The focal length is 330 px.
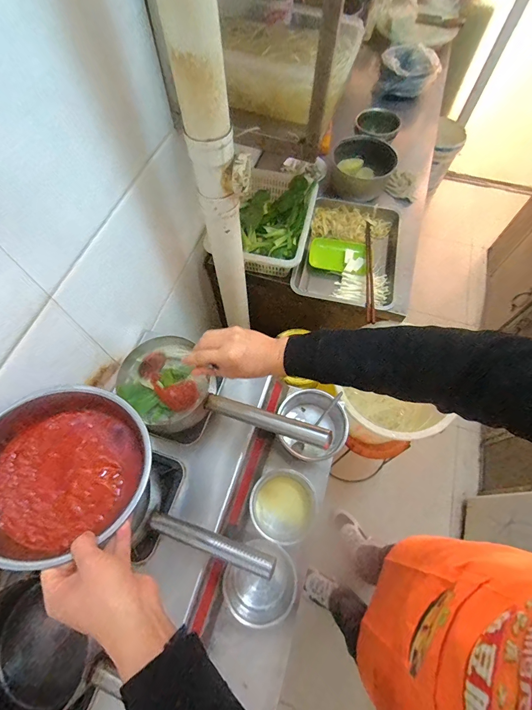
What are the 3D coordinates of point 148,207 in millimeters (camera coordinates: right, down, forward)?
(-240, -301, 684)

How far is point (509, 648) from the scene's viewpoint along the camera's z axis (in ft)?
1.090

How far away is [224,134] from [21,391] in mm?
493

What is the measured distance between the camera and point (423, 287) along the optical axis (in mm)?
1789

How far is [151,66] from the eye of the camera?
58.0cm

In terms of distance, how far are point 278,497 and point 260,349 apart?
1.299 feet

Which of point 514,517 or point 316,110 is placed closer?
point 316,110

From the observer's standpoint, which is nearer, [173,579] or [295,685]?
[173,579]

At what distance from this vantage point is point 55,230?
0.479 metres

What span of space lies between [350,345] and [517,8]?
2.100 metres

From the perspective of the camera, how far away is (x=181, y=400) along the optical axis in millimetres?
634

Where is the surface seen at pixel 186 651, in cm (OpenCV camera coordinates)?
(-7.3, 27.4, 30.7)

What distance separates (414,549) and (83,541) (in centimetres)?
66.3

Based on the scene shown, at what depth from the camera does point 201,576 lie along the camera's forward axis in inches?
24.04

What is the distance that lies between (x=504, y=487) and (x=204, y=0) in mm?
1718

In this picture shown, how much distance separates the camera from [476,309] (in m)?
1.782

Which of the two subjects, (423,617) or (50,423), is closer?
(50,423)

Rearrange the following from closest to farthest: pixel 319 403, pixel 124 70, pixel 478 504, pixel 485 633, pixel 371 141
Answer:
1. pixel 485 633
2. pixel 124 70
3. pixel 319 403
4. pixel 371 141
5. pixel 478 504

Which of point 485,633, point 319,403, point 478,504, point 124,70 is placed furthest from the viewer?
point 478,504

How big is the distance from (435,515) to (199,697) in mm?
1424

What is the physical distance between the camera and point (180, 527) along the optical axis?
1.747ft

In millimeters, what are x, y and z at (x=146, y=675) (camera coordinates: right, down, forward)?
(-100, 268, 279)

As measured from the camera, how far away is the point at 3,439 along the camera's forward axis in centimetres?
43.0
